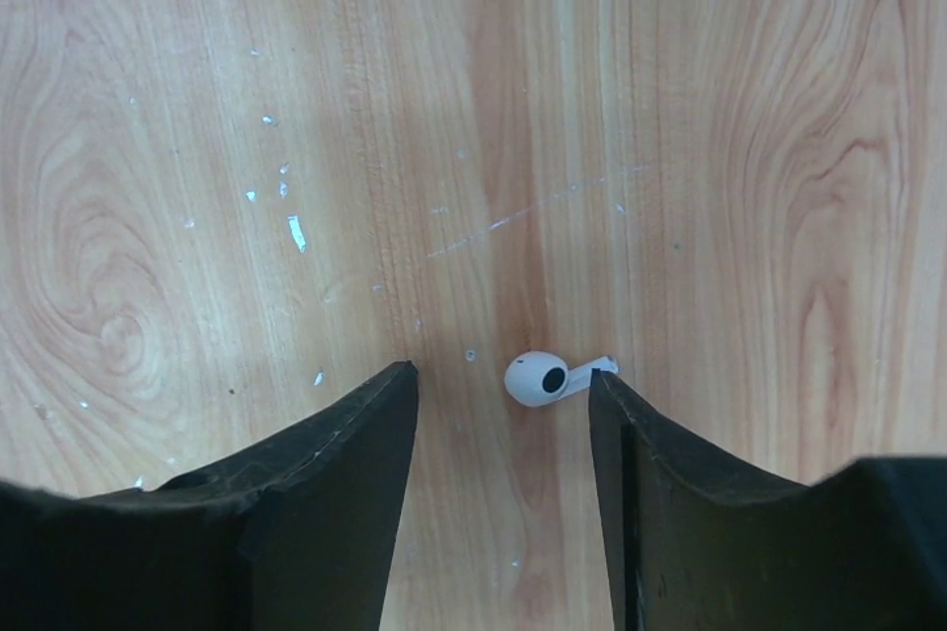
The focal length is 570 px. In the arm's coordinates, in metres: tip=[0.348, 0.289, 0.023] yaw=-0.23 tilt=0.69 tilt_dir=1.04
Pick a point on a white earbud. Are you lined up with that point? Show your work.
White earbud: at (542, 381)
Going straight down, the gripper lands at: (495, 371)
Gap right in the picture ~ 0.012 m
Gap up in the picture ~ -0.002 m
Picture right, in the arm's axes = (cos(yaw), sin(yaw)) = (cos(-0.23), sin(-0.23)) = (0.974, -0.228)
Picture up, in the arm's axes = (-sin(yaw), cos(yaw)) = (0.228, 0.974)
Move = gap right * picture right + gap up * picture up = 0.012 * (0.974, -0.228) + (-0.002) * (0.228, 0.974) = (0.011, -0.005) m
New position = tip + move = (0.348, 0.289) + (0.011, -0.005) = (0.359, 0.284) m
Distance to move = sqrt(0.011**2 + (-0.005)**2) = 0.012 m
Lined up (within 0.02 m)? 0.012 < 0.02, so yes
